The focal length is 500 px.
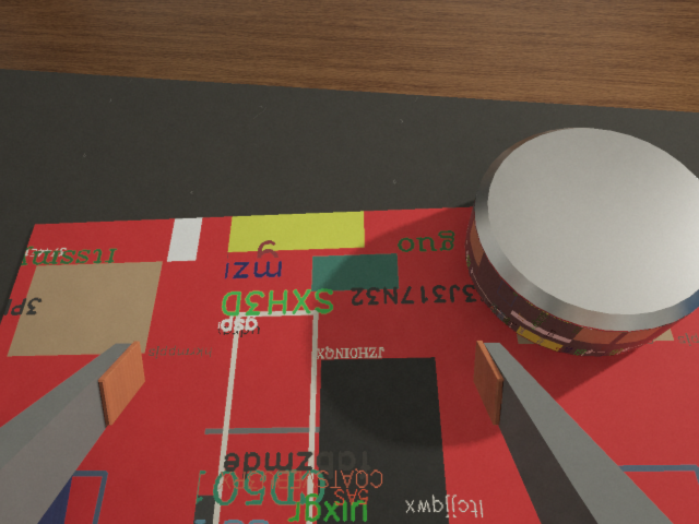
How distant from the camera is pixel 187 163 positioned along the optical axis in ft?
0.808

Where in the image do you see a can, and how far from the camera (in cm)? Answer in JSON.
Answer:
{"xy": [585, 241], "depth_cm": 17.0}

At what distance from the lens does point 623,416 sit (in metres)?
0.176

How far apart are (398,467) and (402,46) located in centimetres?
124.7

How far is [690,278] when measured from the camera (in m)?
0.162

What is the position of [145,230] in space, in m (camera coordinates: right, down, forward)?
(-0.092, -0.014, 0.227)

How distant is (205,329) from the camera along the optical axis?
0.203 metres

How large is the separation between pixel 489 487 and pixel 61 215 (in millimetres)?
217

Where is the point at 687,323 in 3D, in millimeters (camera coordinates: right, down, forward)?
(128, 23, 190)

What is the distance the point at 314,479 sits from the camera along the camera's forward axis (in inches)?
6.84

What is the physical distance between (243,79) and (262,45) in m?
0.126

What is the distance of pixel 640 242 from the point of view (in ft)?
0.554

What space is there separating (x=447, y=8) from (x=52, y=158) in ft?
4.221

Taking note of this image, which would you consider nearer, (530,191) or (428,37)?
(530,191)

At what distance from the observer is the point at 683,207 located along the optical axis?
17.4cm

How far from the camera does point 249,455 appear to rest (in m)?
0.179

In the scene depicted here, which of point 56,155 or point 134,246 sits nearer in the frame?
point 134,246

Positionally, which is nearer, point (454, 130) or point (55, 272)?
point (55, 272)
